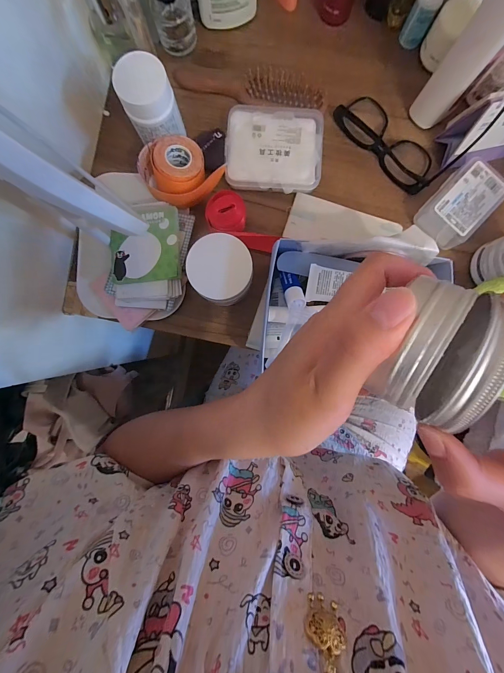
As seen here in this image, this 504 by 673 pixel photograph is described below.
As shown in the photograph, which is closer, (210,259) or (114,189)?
(210,259)

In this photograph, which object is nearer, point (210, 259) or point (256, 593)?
point (256, 593)

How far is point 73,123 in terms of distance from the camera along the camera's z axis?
0.311 metres

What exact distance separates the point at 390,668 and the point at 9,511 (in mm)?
295

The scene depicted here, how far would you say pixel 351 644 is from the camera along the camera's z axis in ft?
0.532

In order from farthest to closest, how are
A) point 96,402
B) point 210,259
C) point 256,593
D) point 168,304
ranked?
point 96,402
point 168,304
point 210,259
point 256,593

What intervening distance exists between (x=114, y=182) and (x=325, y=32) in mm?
329

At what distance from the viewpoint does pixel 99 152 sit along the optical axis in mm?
361

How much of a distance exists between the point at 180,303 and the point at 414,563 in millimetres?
334

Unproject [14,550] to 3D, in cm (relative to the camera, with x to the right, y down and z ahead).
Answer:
(-17.9, 16.1, 21.2)

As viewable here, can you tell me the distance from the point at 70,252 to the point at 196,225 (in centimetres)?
16.3

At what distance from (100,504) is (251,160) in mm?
387

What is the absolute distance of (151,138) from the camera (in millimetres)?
300

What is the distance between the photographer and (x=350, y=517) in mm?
245

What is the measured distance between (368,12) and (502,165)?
262 millimetres

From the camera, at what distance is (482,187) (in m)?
0.325

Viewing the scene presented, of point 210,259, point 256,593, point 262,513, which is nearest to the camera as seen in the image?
point 256,593

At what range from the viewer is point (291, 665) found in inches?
5.72

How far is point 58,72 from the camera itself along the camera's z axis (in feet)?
0.921

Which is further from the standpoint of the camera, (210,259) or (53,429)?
(53,429)

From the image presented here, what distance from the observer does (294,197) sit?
35.3 cm

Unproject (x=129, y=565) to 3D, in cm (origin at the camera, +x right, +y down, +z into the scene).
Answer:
(-7.7, 14.3, 17.6)

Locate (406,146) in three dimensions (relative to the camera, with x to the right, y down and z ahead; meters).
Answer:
(0.198, -0.242, 0.358)
